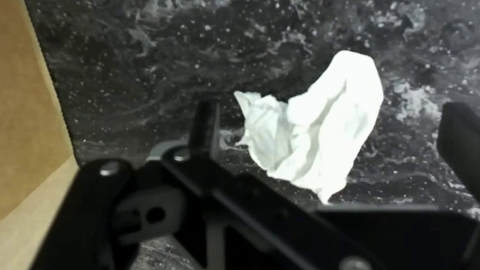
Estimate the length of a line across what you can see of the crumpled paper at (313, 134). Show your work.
Actual size: about 5.9 cm
Opposite edges: (251, 159), (380, 109)
Size in the image = sqrt((380 - 251)^2 + (159 - 109)^2) = 138 px
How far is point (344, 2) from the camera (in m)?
0.169
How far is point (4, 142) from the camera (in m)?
0.179
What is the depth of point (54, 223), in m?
0.088
